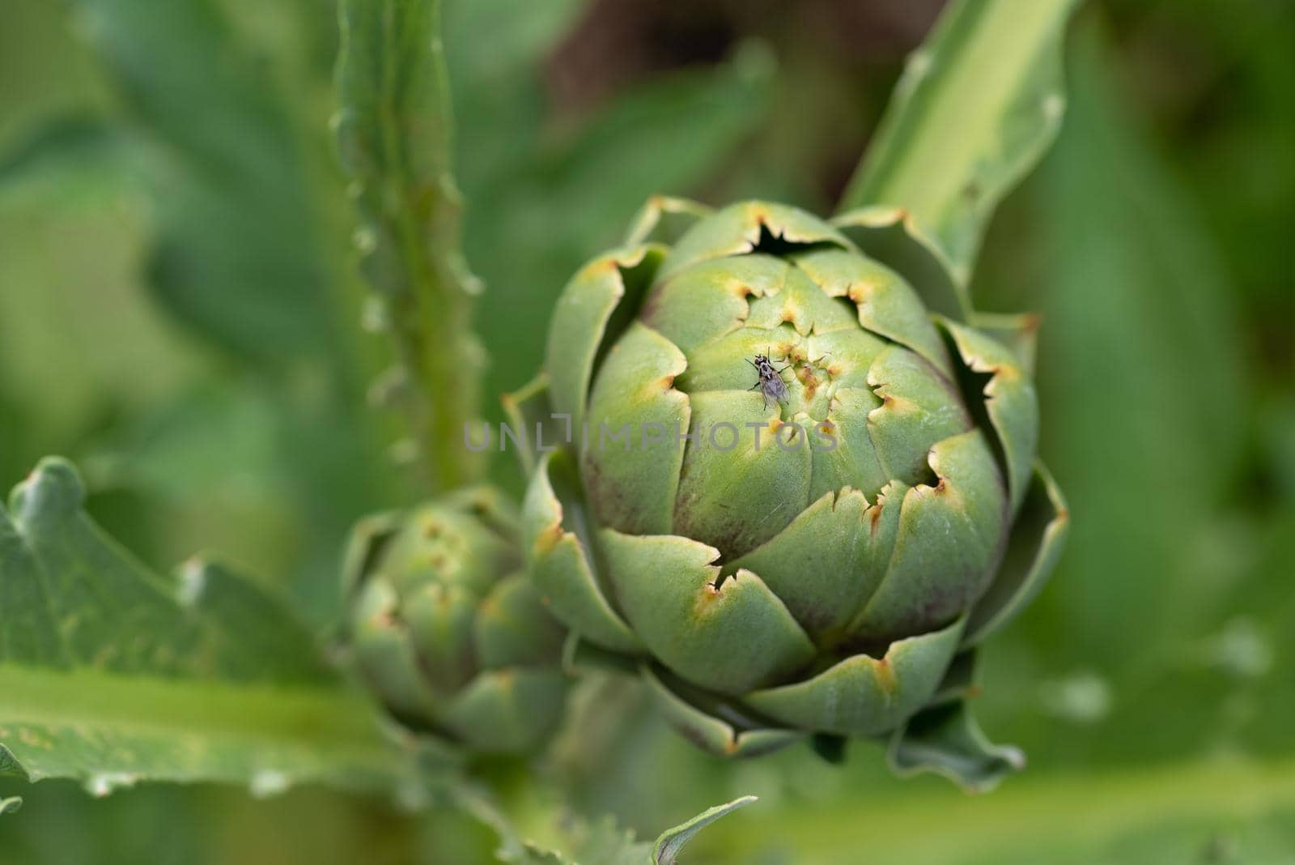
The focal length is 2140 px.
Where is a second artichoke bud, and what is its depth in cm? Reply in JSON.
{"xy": [453, 626], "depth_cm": 37.0}
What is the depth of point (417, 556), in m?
0.37
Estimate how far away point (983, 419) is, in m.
0.36
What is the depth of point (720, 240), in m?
0.36
